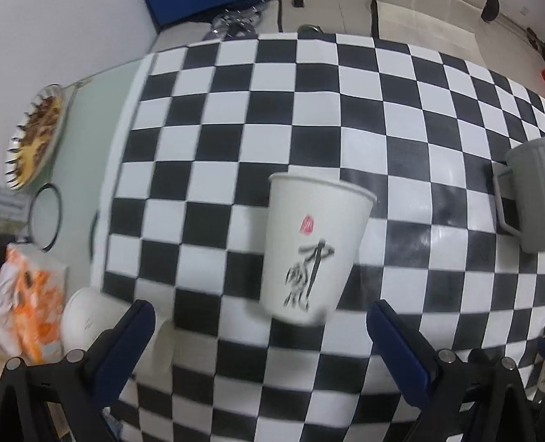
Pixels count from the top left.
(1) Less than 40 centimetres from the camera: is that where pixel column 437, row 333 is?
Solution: Yes
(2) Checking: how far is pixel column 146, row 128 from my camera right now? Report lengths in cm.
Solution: 23.2
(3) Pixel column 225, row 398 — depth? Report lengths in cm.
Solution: 18.7
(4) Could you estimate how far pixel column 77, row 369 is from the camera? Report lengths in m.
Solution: 0.057
